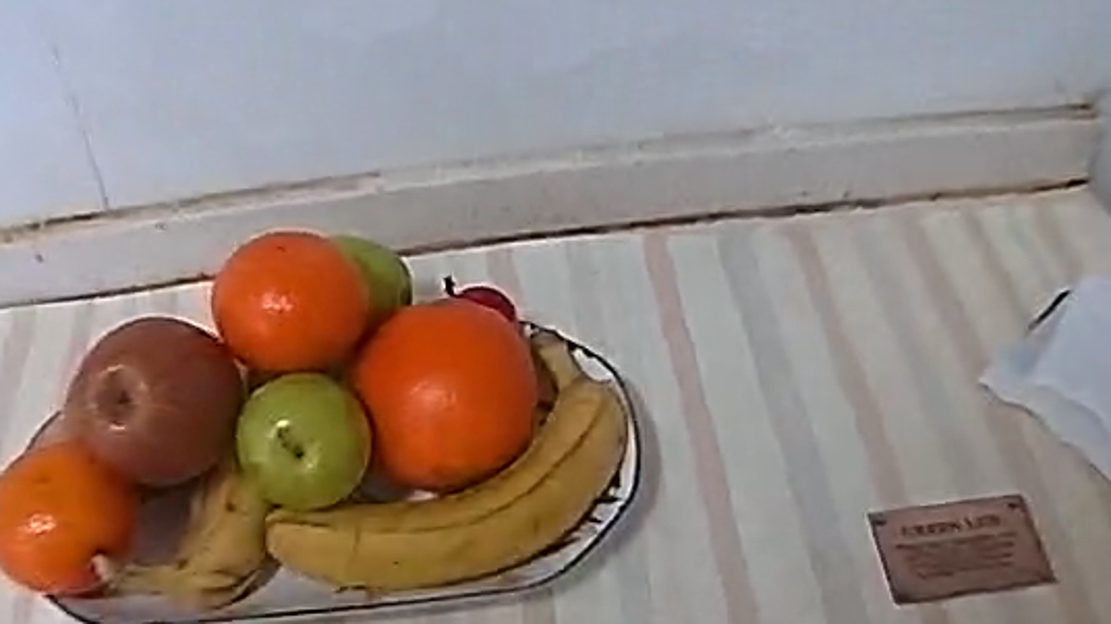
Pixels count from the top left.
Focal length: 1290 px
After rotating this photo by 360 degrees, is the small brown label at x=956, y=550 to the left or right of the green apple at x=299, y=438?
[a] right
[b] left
a
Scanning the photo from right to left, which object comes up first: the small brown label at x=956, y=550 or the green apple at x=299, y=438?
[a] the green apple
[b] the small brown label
b
